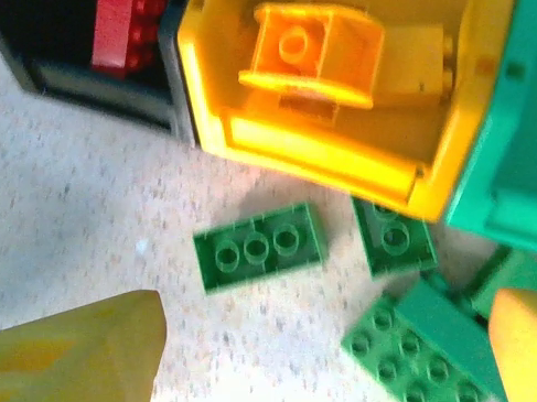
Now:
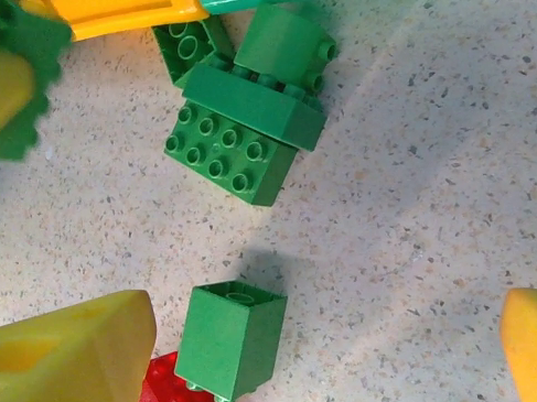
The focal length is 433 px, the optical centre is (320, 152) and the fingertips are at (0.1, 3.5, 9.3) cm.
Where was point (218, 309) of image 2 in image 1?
out of view
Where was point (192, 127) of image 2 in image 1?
[388, 335]
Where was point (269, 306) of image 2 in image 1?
out of view
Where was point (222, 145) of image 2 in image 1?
[424, 372]
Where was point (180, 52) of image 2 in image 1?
[383, 238]
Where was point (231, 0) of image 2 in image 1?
[489, 235]
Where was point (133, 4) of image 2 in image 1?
[345, 172]
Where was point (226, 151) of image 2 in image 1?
[429, 380]
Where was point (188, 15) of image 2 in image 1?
[414, 215]
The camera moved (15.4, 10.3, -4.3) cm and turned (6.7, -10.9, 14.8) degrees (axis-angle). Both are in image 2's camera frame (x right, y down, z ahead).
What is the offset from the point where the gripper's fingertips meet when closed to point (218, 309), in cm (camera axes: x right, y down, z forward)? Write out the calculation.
In image 1: out of view, so can't triangulate
Depth by eye ≈ 18.1 cm
Right of the camera = (x - centre x) × depth / focal length = (218 - 320) × 18.1 / 433 = -4.3 cm
Down from the camera = (y - centre y) × depth / focal length = (309 - 152) × 18.1 / 433 = 6.6 cm
From the fingertips = (right, down, depth) - fingertips = (-4.3, 6.6, 18.1) - (0.1, 3.5, 9.3) = (-4.4, 3.1, 8.8) cm
If I closed now, would that point be between the fingertips? no
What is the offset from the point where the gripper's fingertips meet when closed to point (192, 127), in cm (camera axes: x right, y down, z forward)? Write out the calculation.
In image 1: (388, 335)
Lens distortion: small
Corrected for the turn = (388, 335) rotated by (-6.7, 10.9, -14.8) degrees = (540, 373)
Parallax in x = 540 - 192 = 348 px
Pixels from centre = 540 - 320 = 220 px
Depth = (focal length × move right - pixels from centre × move ahead) / parallax = (433 × 15.4 - 220 × (-4.3)) / 348 = (6668.2 - (-946)) / 348 = 7614.2 / 348 = 21.9 cm
Right of the camera = (x - centre x) × depth / focal length = (192 - 320) × 21.9 / 433 = -6.5 cm
Down from the camera = (y - centre y) × depth / focal length = (127 - 152) × 21.9 / 433 = -1.3 cm
From the fingertips = (right, down, depth) - fingertips = (-6.5, -1.3, 21.9) - (0.1, 3.5, 9.3) = (-6.6, -4.8, 12.6) cm
If I closed now, would that point be between the fingertips? no
